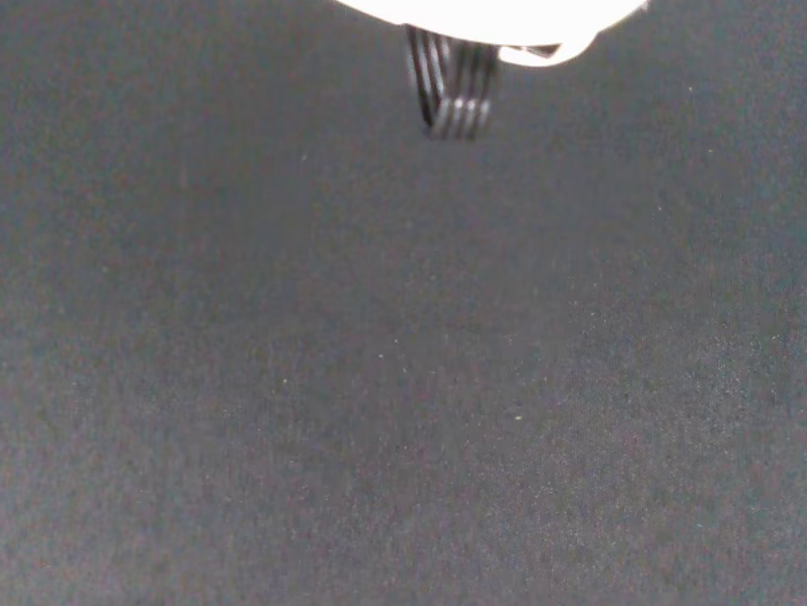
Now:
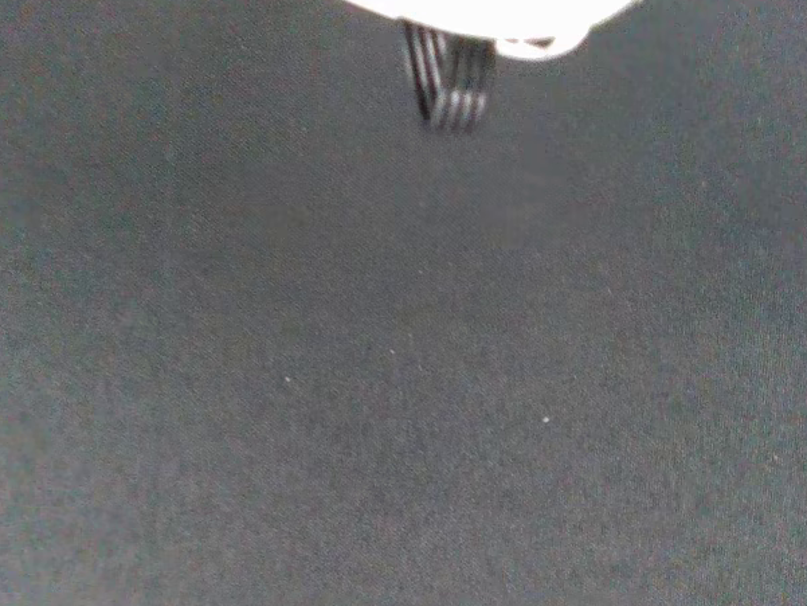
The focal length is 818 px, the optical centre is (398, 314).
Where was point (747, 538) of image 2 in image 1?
[700, 526]
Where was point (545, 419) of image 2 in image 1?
[518, 418]
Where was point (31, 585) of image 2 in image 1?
[47, 570]
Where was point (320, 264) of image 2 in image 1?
[315, 276]
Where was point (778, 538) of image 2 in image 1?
[727, 526]
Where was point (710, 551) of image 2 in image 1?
[667, 538]
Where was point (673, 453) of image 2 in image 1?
[632, 449]
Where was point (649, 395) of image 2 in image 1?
[611, 396]
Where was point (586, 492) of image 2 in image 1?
[554, 484]
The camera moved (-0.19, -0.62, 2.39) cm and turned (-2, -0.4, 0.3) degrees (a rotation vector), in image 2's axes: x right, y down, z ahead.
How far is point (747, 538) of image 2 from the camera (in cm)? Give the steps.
Same point in image 1: (700, 526)
Lens distortion: small
With the camera's turn undone = (700, 526) rotated by (2, 0.4, -0.3) degrees = (705, 495)
Parallax in y = 495 - 538 = -43 px
Pixels from centre = 495 - 314 = 181 px
Depth = (focal length * move down - pixels from centre * move ahead) / parallax = (818 * (-0.62) - 181 * 2.39) / (-43) = (-507.16 - 432.59) / (-43) = -939.75 / (-43) = 21.9 cm
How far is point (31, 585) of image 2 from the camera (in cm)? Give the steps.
Same point in image 1: (47, 570)
Lens distortion: small
With the camera's turn undone = (47, 570) rotated by (2, 0.4, -0.3) degrees = (59, 540)
Parallax in y = 540 - 585 = -45 px
Pixels from centre = 540 - 314 = 226 px
Depth = (focal length * move down - pixels from centre * move ahead) / parallax = (818 * (-0.62) - 226 * 2.39) / (-45) = (-507.16 - 540.14) / (-45) = -1047.3 / (-45) = 23.3 cm
